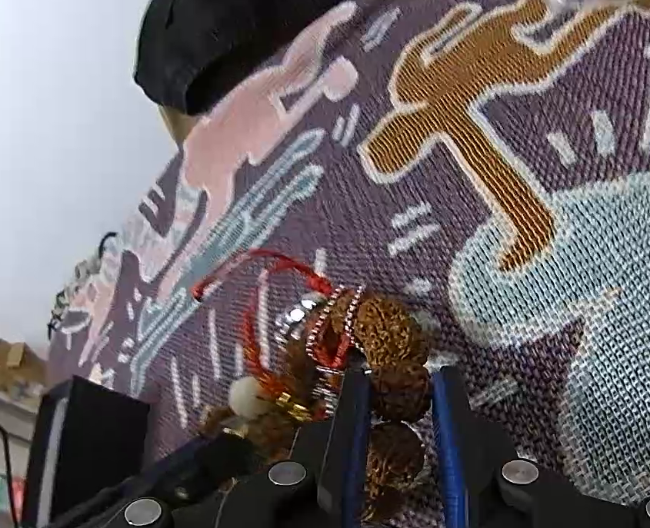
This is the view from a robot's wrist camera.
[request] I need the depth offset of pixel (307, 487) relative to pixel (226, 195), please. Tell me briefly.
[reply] I'd say -28.6cm.
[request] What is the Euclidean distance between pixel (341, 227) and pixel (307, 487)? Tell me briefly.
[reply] About 16.8cm.
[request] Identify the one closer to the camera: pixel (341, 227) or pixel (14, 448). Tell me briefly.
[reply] Pixel (341, 227) is closest.
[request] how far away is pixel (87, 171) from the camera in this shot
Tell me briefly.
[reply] That's 167.7cm.
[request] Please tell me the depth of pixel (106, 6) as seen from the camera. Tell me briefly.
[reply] 129.9cm.
